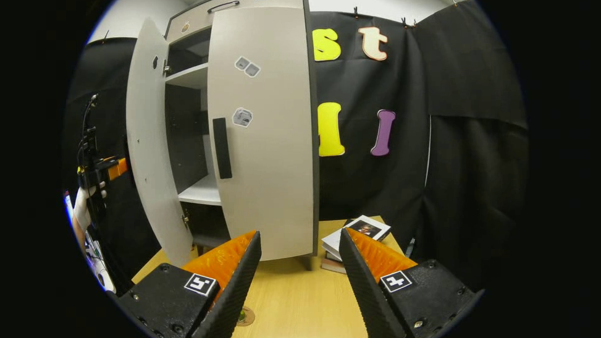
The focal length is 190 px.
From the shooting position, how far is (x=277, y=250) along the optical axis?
526 mm

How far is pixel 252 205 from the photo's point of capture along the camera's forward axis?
47.3 cm

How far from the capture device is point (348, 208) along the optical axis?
3.644 ft

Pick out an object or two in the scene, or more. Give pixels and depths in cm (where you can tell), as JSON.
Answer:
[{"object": "white shelf", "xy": [201, 194], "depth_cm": 55.2}, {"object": "small round coaster", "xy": [247, 318]}]

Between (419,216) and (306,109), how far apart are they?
116.1cm

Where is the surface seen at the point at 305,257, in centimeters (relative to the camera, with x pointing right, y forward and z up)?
(2.3, 65.7, -39.6)

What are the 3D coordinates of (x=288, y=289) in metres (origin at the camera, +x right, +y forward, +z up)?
(-0.034, 0.493, -0.457)

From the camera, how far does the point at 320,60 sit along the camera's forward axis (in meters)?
0.840

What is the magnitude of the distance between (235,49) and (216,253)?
479 mm

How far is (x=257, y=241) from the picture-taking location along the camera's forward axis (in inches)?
5.29

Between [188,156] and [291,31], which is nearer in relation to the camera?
[291,31]

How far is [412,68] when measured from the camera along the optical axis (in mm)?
815

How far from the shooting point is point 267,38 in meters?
0.337

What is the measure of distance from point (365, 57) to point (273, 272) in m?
1.264

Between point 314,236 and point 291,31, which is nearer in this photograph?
point 291,31

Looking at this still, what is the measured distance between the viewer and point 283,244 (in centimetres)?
51.8

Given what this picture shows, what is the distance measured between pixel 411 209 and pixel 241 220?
3.624 feet

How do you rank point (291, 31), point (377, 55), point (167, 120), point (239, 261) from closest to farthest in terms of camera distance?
1. point (239, 261)
2. point (291, 31)
3. point (167, 120)
4. point (377, 55)
